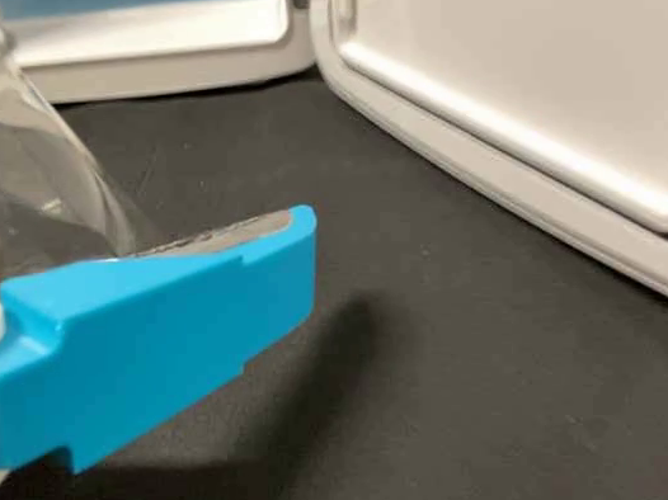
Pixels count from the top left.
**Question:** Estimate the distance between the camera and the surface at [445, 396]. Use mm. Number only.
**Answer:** 131

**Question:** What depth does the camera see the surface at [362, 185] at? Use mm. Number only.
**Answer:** 182

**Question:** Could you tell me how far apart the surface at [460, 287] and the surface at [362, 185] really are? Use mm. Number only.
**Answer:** 50

